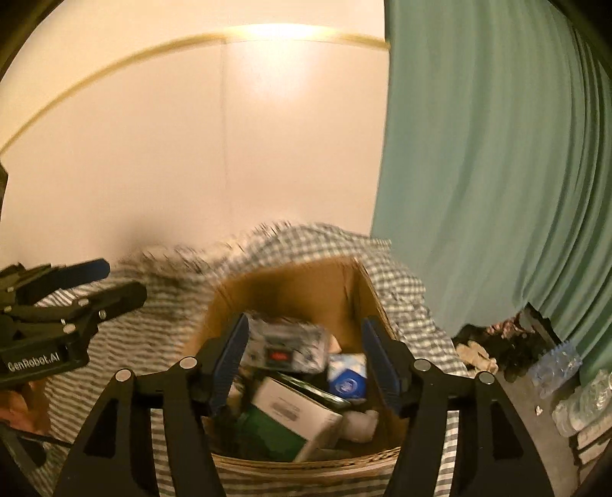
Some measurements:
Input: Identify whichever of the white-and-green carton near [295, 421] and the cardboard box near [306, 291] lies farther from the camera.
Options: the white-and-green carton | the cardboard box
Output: the cardboard box
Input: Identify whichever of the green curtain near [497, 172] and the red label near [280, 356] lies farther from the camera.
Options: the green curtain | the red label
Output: the green curtain
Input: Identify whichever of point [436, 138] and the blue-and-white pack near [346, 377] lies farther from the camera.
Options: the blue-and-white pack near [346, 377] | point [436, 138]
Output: point [436, 138]
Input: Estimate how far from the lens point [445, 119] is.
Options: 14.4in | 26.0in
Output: 14.4in
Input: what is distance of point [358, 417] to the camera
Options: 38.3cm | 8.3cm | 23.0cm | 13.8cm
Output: 23.0cm
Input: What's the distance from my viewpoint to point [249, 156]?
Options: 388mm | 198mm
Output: 388mm
